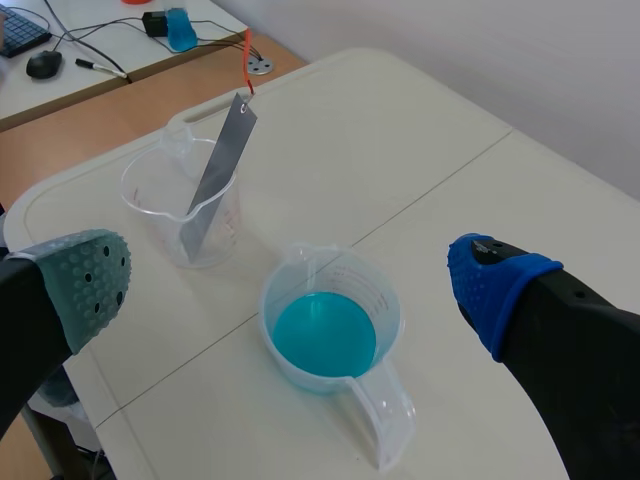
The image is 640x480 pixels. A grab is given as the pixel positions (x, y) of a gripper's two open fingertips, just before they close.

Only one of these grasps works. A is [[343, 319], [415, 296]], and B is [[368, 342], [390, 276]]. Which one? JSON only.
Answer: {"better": "A", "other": "slips"}

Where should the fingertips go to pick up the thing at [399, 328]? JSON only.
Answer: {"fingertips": [[343, 419], [412, 323]]}

